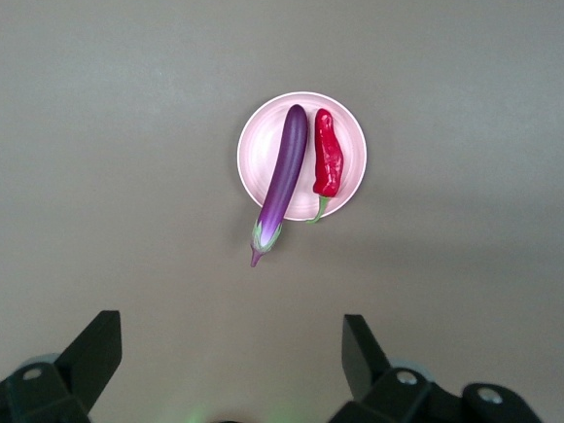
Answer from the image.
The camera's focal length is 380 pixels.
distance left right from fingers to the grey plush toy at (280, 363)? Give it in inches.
I don't see the grey plush toy anywhere in the frame.
Point to the eggplant, then give the depth in inches.
(281, 180), 21.6 inches
